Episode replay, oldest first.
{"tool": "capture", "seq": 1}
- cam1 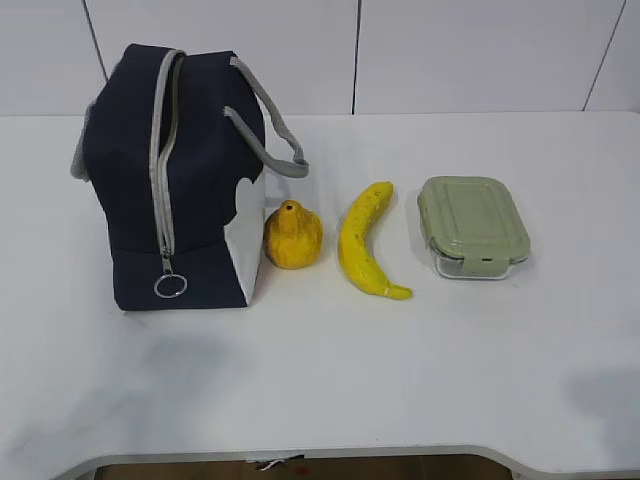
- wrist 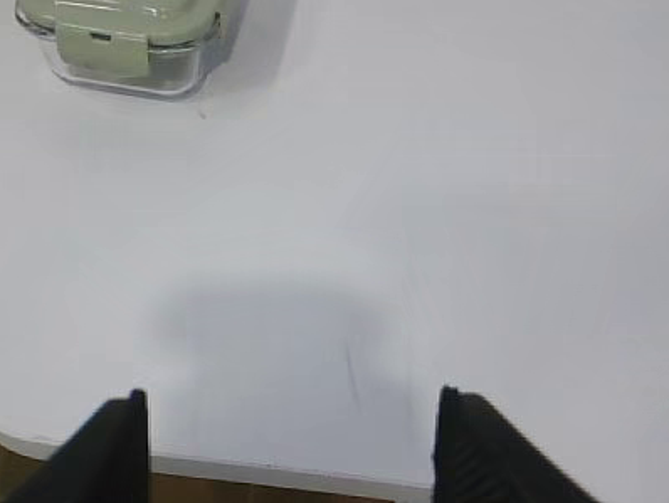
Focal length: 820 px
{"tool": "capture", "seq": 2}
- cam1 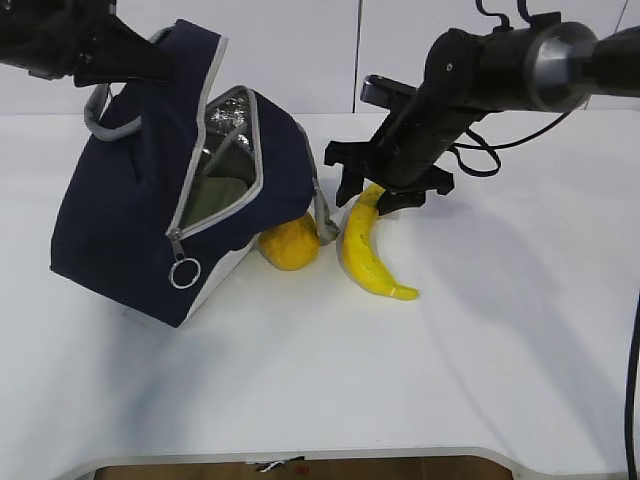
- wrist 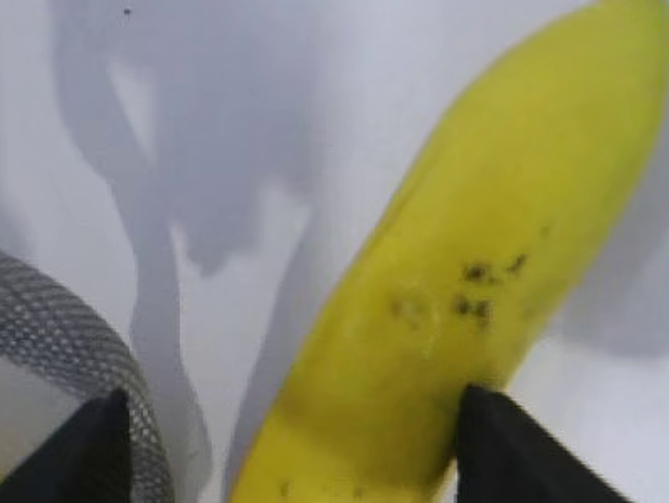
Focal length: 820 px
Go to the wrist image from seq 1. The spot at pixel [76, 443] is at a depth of 3.9 in.
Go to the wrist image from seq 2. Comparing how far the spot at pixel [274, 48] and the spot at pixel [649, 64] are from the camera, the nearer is the spot at pixel [649, 64].
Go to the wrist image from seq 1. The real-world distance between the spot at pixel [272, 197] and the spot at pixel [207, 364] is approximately 4.1 in.
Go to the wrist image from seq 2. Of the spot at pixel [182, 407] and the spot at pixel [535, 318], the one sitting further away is the spot at pixel [182, 407].
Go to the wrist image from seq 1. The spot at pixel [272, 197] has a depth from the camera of 17.1 in.
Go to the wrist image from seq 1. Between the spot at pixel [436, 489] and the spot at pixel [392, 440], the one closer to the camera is the spot at pixel [436, 489].
